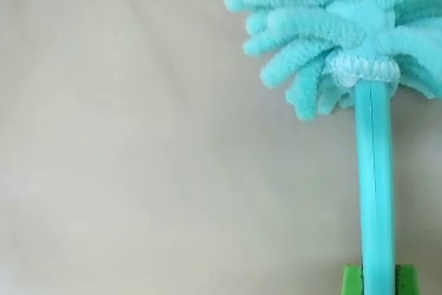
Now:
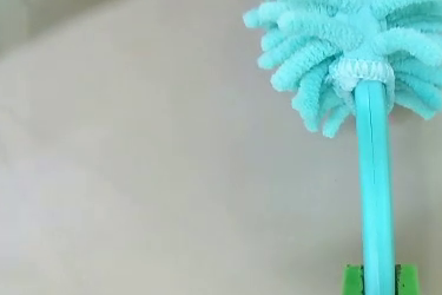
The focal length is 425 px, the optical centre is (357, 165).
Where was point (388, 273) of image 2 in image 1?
moved
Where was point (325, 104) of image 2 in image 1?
moved
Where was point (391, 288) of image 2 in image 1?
moved
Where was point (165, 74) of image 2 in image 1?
out of view
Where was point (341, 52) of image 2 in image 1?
moved
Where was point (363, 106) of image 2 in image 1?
moved
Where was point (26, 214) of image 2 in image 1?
[212, 200]
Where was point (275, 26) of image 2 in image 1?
moved
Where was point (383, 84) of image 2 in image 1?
moved
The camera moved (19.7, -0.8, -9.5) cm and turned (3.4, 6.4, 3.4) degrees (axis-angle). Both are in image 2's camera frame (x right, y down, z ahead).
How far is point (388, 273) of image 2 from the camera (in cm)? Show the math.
Same point in image 1: it moved, so can't triangulate
Depth ≈ 12.0 cm
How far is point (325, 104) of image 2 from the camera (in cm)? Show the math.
Same point in image 1: it moved, so can't triangulate
Depth ≈ 13.2 cm
